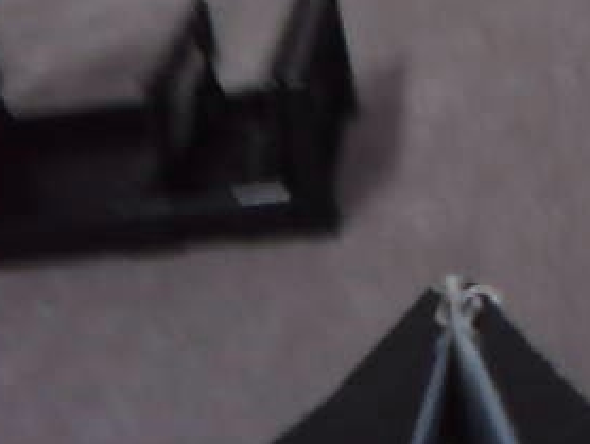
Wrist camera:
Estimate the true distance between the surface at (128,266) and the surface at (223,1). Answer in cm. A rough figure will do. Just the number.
30
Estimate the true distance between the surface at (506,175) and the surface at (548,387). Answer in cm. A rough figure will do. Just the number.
33
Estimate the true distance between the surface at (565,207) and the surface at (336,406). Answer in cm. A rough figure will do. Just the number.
32
